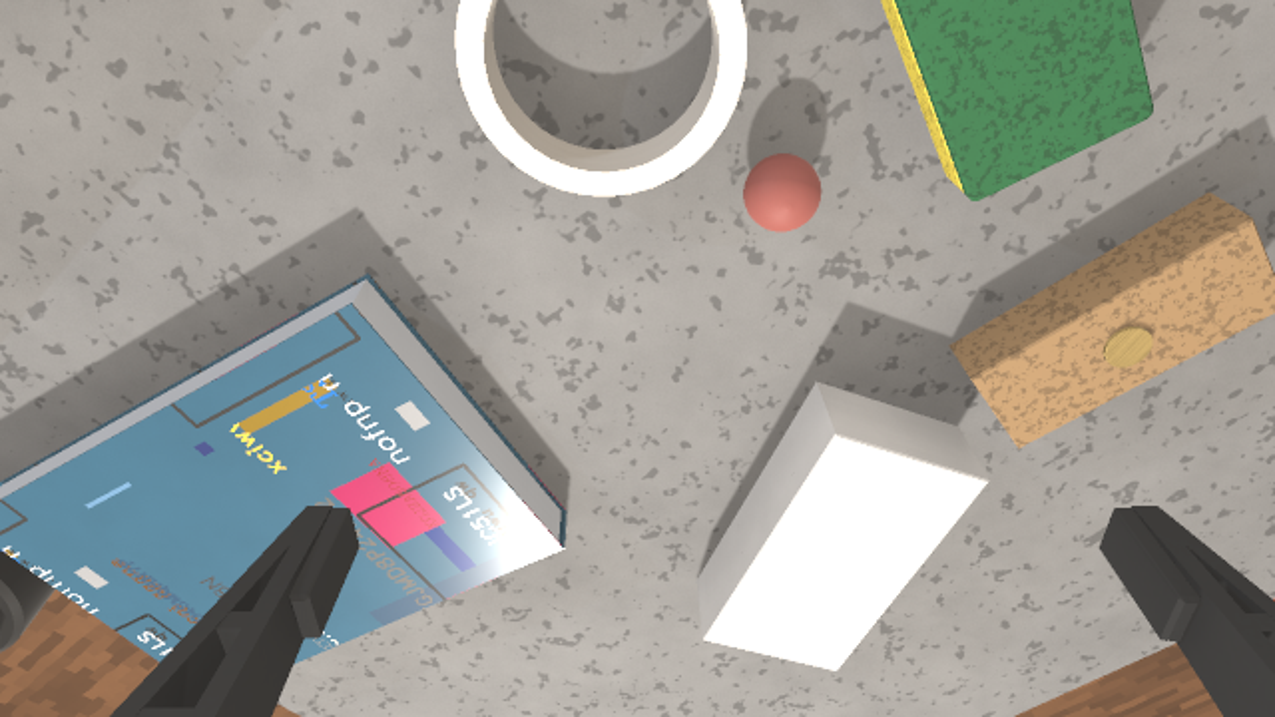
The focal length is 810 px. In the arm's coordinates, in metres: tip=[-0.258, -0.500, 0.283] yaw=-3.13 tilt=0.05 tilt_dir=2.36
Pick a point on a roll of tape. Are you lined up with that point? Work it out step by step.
Roll of tape: pixel (586, 162)
Going straight down, the gripper lands at: (656, 88)
Error right in the image ≈ -0.026 m
Error up in the image ≈ -0.022 m
Image right, in the arm's axes = (cos(yaw), sin(yaw)) = (cos(-3.13), sin(-3.13)) = (-1.000, -0.012)
Image up, in the arm's axes = (-sin(yaw), cos(yaw)) = (0.012, -1.000)
Move = error right * image right + error up * image up = -0.026 * (-1.000, -0.012) + (-0.022) * (0.012, -1.000) = (0.026, 0.022) m
New position = tip + move = (-0.258, -0.500) + (0.026, 0.022) = (-0.232, -0.478) m
Distance to move = sqrt(0.026^2 + 0.022^2) = 0.034 m
Lined up (within 0.02 m)? 0.034 >= 0.02, so no
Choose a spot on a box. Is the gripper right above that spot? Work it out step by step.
Box: pixel (1132, 283)
Going straight down, the gripper lands at: (656, 88)
Error right in the image ≈ 0.180 m
Error up in the image ≈ -0.069 m
Image right, in the arm's axes = (cos(yaw), sin(yaw)) = (cos(-3.13), sin(-3.13)) = (-1.000, -0.012)
Image up, in the arm's axes = (-sin(yaw), cos(yaw)) = (0.012, -1.000)
Move = error right * image right + error up * image up = 0.180 * (-1.000, -0.012) + (-0.069) * (0.012, -1.000) = (-0.181, 0.067) m
New position = tip + move = (-0.258, -0.500) + (-0.181, 0.067) = (-0.439, -0.433) m
Distance to move = sqrt((-0.181)^2 + 0.067^2) = 0.193 m
Lined up (within 0.02 m)? 0.193 >= 0.02, so no
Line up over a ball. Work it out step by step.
Ball: pixel (781, 192)
Going straight down, the gripper lands at: (656, 88)
Error right in the image ≈ 0.043 m
Error up in the image ≈ -0.029 m
Image right, in the arm's axes = (cos(yaw), sin(yaw)) = (cos(-3.13), sin(-3.13)) = (-1.000, -0.012)
Image up, in the arm's axes = (-sin(yaw), cos(yaw)) = (0.012, -1.000)
Move = error right * image right + error up * image up = 0.043 * (-1.000, -0.012) + (-0.029) * (0.012, -1.000) = (-0.043, 0.028) m
New position = tip + move = (-0.258, -0.500) + (-0.043, 0.028) = (-0.301, -0.472) m
Distance to move = sqrt((-0.043)^2 + 0.028^2) = 0.051 m
Lined up before moving (within 0.02 m)? 0.051 >= 0.02, so no
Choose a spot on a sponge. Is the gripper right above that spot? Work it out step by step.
Sponge: pixel (1019, 80)
Going straight down, the gripper lands at: (656, 88)
Error right in the image ≈ 0.117 m
Error up in the image ≈ 0.008 m
Image right, in the arm's axes = (cos(yaw), sin(yaw)) = (cos(-3.13), sin(-3.13)) = (-1.000, -0.012)
Image up, in the arm's axes = (-sin(yaw), cos(yaw)) = (0.012, -1.000)
Move = error right * image right + error up * image up = 0.117 * (-1.000, -0.012) + 0.008 * (0.012, -1.000) = (-0.117, -0.009) m
New position = tip + move = (-0.258, -0.500) + (-0.117, -0.009) = (-0.375, -0.509) m
Distance to move = sqrt((-0.117)^2 + (-0.009)^2) = 0.117 m
Lined up (within 0.02 m)? 0.117 >= 0.02, so no
